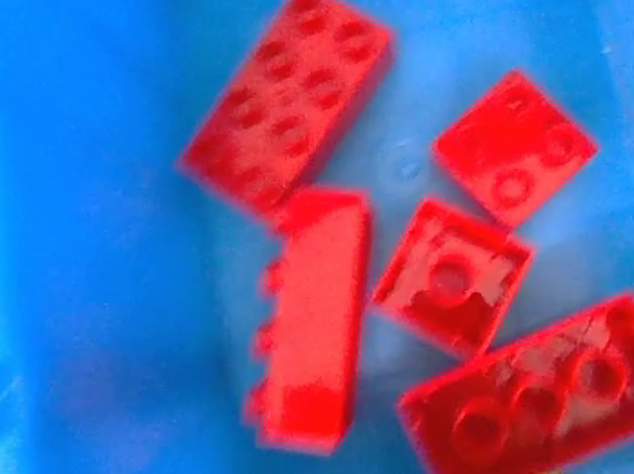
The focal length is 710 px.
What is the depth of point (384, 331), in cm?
20.3
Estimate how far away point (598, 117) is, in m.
0.203
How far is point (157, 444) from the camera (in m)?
0.154
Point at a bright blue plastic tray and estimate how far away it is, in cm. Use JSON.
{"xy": [4, 4], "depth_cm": 12.9}
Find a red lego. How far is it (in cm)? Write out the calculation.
Pixel: (589, 382)
Opposite edges: (514, 341), (569, 462)
Span in the image = sqrt((569 - 514)^2 + (462 - 341)^2) = 133 px
Physical span: about 3.3 cm
Depth = focal length * physical span / span in the image = 710 * 3.3 / 133 = 17.6 cm
